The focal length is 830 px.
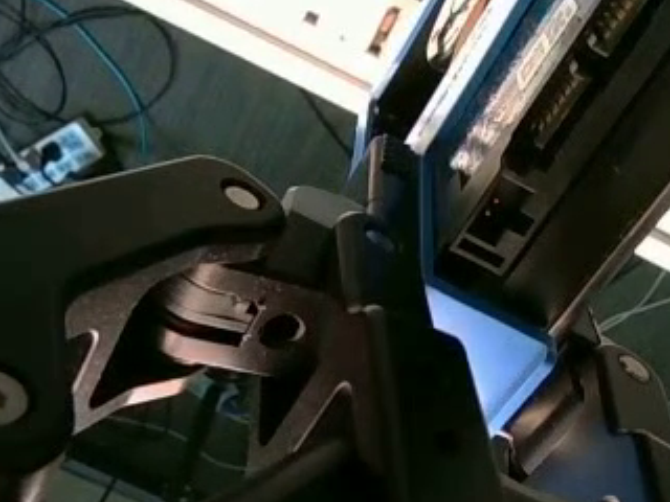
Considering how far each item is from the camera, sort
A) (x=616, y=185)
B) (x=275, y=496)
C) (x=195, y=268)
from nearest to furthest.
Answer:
(x=275, y=496) → (x=195, y=268) → (x=616, y=185)

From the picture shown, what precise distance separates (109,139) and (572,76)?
141.5cm

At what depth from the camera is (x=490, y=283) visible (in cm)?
13.6

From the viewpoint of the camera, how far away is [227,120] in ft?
4.658

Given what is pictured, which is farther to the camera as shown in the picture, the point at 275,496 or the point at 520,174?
the point at 520,174

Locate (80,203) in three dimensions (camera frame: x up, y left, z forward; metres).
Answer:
(0.005, 0.029, 0.096)

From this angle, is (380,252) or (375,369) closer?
(375,369)

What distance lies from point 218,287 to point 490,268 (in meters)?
0.050

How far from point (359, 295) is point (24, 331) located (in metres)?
0.040

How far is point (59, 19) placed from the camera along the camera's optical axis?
1374 millimetres

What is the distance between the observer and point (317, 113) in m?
1.394

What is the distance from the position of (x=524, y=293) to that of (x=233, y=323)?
5.1 cm

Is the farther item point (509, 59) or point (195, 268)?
point (509, 59)

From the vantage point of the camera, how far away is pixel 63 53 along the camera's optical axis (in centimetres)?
140.0

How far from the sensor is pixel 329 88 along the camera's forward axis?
1.636 ft

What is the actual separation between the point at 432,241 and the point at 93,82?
4.512 ft

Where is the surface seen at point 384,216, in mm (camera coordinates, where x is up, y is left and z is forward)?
(5, -8, 124)

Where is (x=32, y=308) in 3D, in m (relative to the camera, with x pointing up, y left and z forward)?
(-0.006, 0.028, 0.080)

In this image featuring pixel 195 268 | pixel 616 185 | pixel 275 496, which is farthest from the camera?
pixel 616 185

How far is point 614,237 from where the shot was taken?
5.10 inches

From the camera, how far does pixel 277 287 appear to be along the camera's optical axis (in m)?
0.110

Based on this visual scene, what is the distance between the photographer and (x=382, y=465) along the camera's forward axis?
0.261 ft

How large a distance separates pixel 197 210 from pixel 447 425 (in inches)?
1.62
